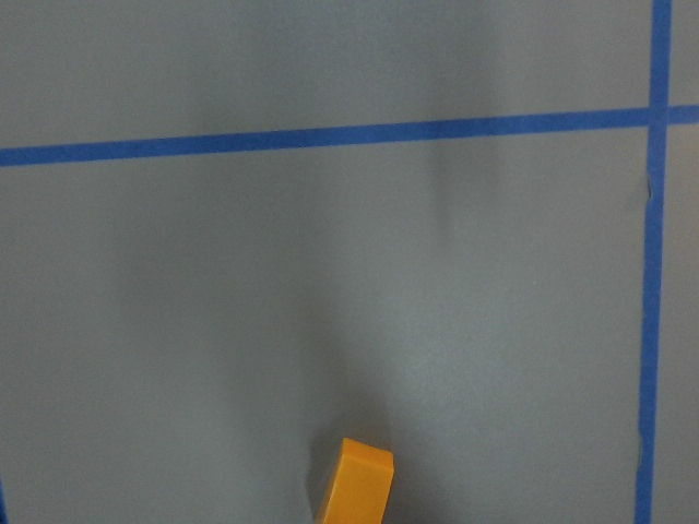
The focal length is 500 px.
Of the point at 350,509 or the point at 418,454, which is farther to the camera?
the point at 418,454

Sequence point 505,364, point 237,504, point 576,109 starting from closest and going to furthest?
1. point 576,109
2. point 505,364
3. point 237,504

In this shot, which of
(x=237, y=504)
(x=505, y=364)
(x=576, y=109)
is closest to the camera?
(x=576, y=109)

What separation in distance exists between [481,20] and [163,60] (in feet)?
0.559

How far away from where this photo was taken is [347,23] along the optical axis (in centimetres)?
26.6

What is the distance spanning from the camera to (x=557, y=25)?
26.2cm

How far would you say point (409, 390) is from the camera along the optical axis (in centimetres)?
29.7

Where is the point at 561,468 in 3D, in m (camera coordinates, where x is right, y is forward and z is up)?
(0.126, 0.301, -0.125)

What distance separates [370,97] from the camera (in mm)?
271

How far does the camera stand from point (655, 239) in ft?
0.910

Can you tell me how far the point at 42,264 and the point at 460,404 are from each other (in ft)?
0.845

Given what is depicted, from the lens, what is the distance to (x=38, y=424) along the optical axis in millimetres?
309

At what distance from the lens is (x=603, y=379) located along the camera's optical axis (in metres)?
0.291

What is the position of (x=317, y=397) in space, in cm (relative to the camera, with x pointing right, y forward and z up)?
(-2.0, 30.0, -8.2)

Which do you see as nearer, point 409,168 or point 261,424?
point 409,168

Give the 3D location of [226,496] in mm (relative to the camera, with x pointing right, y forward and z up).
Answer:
(-77, 312, -146)

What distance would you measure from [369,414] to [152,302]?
14.4 centimetres

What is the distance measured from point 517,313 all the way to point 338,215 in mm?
116

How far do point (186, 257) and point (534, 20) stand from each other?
228 millimetres

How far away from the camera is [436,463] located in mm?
304

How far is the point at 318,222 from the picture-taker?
0.283m

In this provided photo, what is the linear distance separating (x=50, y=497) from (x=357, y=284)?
0.238 metres
